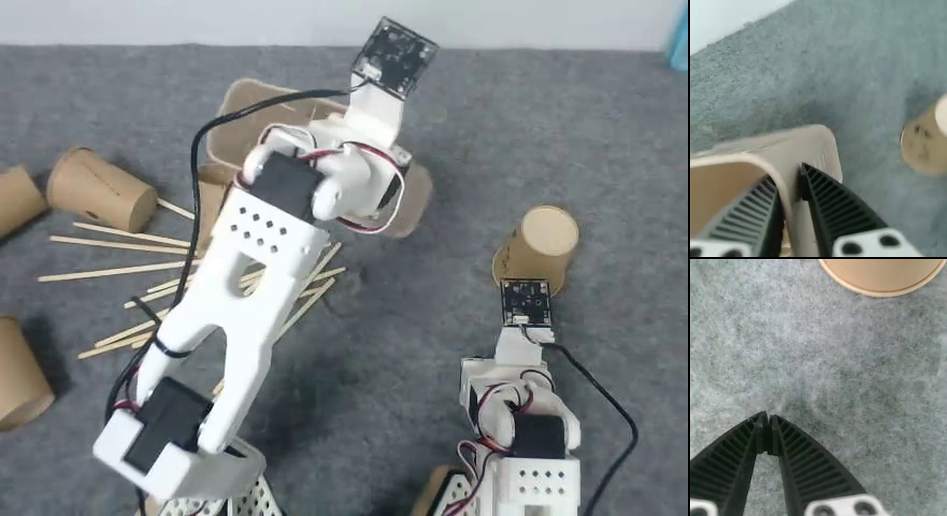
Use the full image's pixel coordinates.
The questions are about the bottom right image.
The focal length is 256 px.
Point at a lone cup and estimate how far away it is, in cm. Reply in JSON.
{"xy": [884, 266], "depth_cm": 13.0}
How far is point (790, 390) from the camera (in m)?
0.14
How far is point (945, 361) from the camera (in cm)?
13.7
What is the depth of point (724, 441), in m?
0.10
